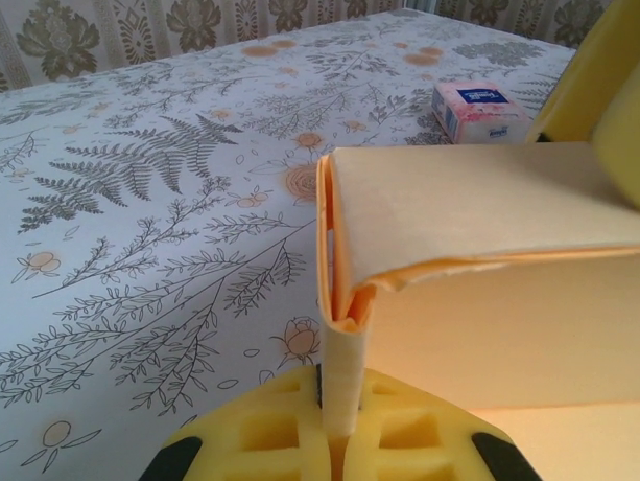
(1) Let me know the depth of the spot at pixel column 22, row 50.
Solution: Around 36 centimetres.
(2) From this vantage point, how far off is the spot at pixel column 157, row 166?
Solution: Maybe 27 centimetres.
(3) Which is further off, the spot at pixel column 446, row 140 or the box near column 492, row 220?
Solution: the spot at pixel column 446, row 140
(4) Next: depth of the spot at pixel column 269, row 318 minus depth of the spot at pixel column 417, row 434.
Solution: 11 centimetres, approximately.
(5) Is the spot at pixel column 70, row 135 farther from the camera than the spot at pixel column 163, row 270, or is it the other way around?
Solution: The spot at pixel column 70, row 135 is more distant.
(6) Tell me the distance between the box near column 492, row 220 and the spot at pixel column 446, row 140.
Solution: Roughly 27 centimetres in a straight line.
(7) How far do you reckon the spot at pixel column 417, row 434 is from the spot at pixel column 70, row 135?
Solution: About 31 centimetres.
